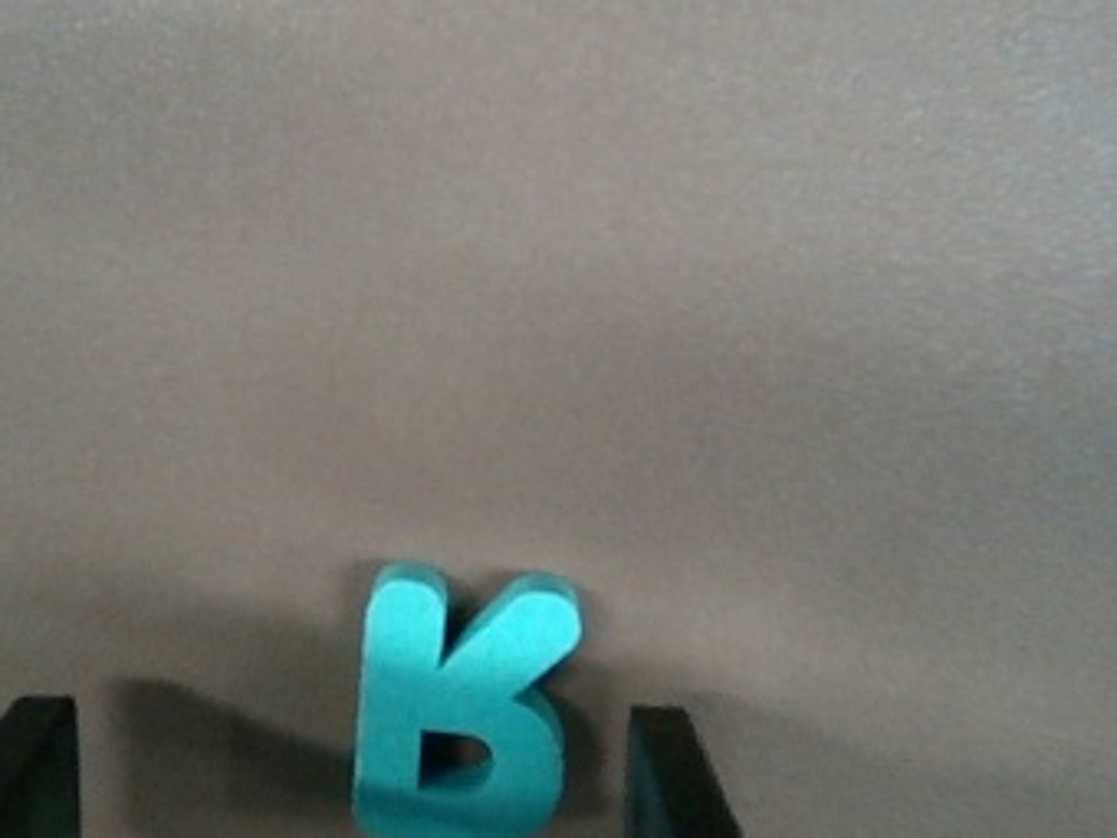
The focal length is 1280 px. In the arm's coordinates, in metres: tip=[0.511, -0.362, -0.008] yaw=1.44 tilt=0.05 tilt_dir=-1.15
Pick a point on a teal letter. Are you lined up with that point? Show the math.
Teal letter: pixel (464, 708)
Spot straight below the gripper: (351, 794)
Offset right in the image: about 0.015 m
Offset up in the image: about 0.017 m
Image right, in the arm's axes = (cos(yaw), sin(yaw)) = (cos(1.44), sin(1.44)) = (0.130, 0.991)
Image up, in the arm's axes = (-sin(yaw), cos(yaw)) = (-0.991, 0.130)
Move = offset right * image right + offset up * image up = 0.015 * (0.130, 0.991) + 0.017 * (-0.991, 0.130) = (-0.015, 0.017) m
Goal = tip + move = (0.511, -0.362) + (-0.015, 0.017) = (0.496, -0.345) m
Distance to move = sqrt((-0.015)^2 + 0.017^2) = 0.023 m
Lined up (within 0.02 m)? 0.023 >= 0.02, so no
